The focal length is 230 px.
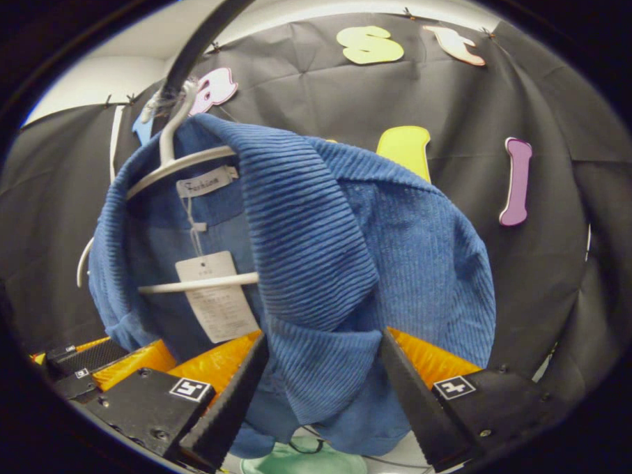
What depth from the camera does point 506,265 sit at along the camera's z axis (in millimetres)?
453

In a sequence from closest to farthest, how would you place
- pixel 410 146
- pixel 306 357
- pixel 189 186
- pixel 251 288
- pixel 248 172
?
1. pixel 248 172
2. pixel 306 357
3. pixel 189 186
4. pixel 251 288
5. pixel 410 146

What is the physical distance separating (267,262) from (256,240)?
0.012m

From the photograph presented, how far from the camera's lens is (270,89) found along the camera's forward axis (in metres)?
0.516

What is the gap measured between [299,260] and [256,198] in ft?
0.118

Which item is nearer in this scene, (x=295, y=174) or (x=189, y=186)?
(x=295, y=174)

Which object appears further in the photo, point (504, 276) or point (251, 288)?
point (504, 276)

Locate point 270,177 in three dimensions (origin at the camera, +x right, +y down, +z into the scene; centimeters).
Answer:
(-1.9, -2.8, 8.9)

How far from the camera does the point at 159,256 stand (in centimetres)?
14.5

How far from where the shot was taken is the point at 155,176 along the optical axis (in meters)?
0.119

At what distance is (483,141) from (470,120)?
0.072m

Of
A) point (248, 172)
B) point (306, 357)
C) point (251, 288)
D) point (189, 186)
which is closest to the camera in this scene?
point (248, 172)

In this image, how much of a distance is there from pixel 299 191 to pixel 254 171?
2.2cm

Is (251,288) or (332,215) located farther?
(251,288)

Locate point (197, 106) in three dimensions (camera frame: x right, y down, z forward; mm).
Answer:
(-415, -519, 571)

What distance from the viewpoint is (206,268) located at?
0.482 feet

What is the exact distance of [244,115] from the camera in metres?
0.544

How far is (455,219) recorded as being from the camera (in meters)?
0.105

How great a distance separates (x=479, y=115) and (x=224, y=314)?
0.717 m

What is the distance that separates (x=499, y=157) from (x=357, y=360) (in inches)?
24.73

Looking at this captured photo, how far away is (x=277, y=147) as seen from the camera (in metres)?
0.093

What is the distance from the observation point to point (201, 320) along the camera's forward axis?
0.151 metres

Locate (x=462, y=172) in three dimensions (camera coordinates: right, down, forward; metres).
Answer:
(0.351, -0.182, 0.437)
